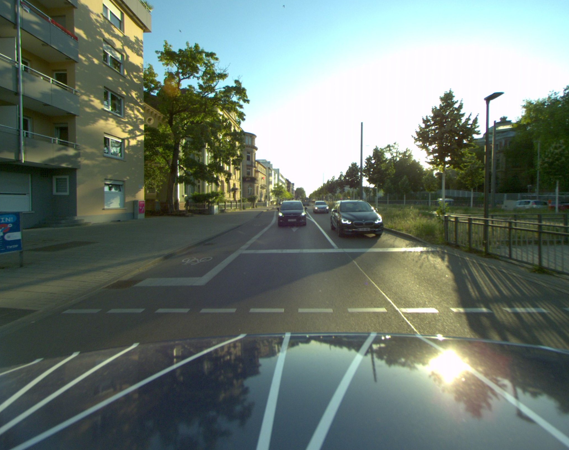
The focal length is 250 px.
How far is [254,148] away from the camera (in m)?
56.1

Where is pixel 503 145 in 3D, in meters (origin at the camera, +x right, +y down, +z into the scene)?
(65.00, -23.53, 72.49)

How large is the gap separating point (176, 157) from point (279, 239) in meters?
14.9

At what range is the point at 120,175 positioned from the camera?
53.7 ft

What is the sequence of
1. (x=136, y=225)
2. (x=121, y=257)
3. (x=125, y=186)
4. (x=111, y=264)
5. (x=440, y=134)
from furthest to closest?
(x=125, y=186), (x=136, y=225), (x=440, y=134), (x=121, y=257), (x=111, y=264)

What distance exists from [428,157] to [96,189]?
17556 millimetres

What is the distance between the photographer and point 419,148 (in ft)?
37.1

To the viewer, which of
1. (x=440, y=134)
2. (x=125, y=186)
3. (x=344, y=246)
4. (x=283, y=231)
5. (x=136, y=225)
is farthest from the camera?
(x=125, y=186)

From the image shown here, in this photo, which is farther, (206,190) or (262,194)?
(262,194)

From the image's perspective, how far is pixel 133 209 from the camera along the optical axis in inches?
700

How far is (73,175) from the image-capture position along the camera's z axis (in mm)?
13226

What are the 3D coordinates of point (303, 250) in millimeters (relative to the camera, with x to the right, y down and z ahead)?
(663, 843, 8722)

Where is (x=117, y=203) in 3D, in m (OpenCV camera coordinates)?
(-10.78, -1.41, 16.48)

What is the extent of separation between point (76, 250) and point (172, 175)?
14.2 meters

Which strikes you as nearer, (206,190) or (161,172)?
(161,172)

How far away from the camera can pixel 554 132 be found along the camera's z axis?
41.7 meters

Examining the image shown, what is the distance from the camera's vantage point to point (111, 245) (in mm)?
9403

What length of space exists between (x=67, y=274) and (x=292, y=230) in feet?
34.1

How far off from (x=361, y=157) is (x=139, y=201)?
69.6 feet

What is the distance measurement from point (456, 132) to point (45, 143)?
764 inches

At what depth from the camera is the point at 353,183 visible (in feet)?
100

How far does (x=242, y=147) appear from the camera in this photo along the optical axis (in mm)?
22136
